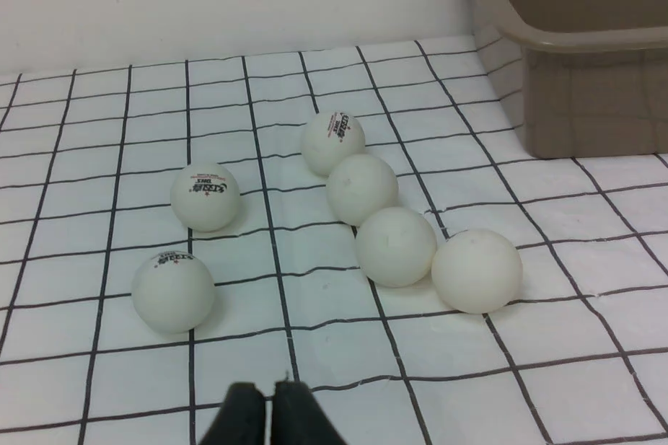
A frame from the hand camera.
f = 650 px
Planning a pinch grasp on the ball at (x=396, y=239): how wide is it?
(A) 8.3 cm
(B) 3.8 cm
(B)

